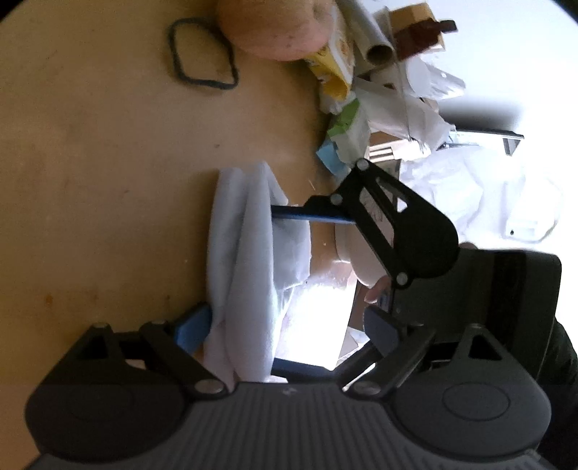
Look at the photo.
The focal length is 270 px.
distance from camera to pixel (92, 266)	0.091 m.
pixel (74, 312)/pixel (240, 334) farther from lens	Pixel (240, 334).
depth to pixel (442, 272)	0.140 m.
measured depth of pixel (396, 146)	0.522 m.
